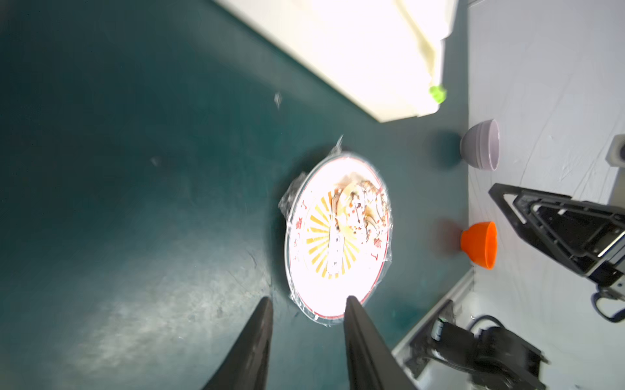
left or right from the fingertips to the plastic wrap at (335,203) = right
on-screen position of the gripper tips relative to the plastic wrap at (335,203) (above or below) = below
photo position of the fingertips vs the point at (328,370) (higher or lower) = higher
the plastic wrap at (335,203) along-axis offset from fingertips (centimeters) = 15.0
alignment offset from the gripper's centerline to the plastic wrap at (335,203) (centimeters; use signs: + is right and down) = (2.8, 3.5)
